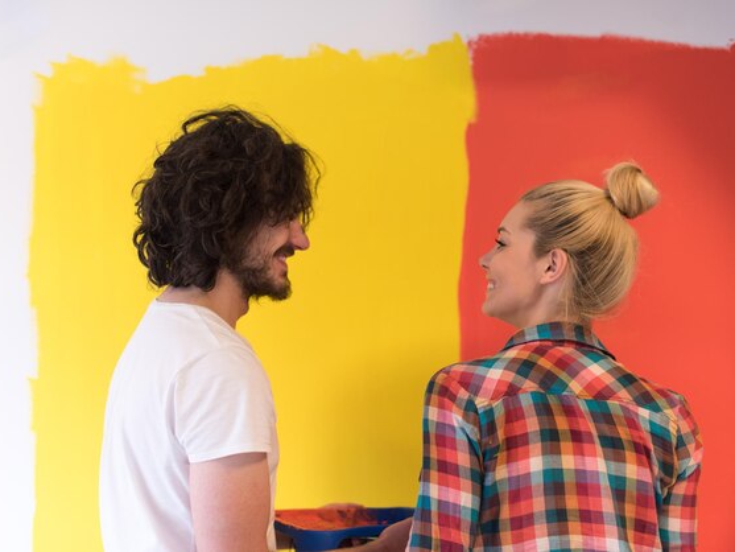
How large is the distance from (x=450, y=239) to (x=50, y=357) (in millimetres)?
791

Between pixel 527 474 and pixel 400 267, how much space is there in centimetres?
66

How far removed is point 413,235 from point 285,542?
2.14 ft

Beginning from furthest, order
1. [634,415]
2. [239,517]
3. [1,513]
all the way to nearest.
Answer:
1. [1,513]
2. [634,415]
3. [239,517]

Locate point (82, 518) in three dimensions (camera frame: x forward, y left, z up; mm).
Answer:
(1736, 533, -453)

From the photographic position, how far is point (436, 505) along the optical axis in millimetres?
1189

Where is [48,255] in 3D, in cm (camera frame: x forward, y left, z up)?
(176, 60, 4)

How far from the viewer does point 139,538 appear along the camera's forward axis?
1107 millimetres

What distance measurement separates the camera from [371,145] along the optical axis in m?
1.80

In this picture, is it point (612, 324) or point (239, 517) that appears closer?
point (239, 517)

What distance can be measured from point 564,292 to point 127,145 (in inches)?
35.9

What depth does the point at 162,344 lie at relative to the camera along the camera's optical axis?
1.11 meters

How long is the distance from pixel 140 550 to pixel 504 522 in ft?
1.51

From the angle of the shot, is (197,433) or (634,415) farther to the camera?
(634,415)

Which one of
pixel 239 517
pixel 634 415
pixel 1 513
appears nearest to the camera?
pixel 239 517

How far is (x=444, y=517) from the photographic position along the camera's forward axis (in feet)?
3.89

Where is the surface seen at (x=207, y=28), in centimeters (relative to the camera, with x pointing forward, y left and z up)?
(179, 31, 48)

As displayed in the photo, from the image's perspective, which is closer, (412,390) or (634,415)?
(634,415)

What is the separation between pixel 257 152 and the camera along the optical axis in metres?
1.20

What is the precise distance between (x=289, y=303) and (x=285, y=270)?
539mm

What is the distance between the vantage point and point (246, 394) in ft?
3.48

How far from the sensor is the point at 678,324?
5.91 feet

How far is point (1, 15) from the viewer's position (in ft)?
5.81
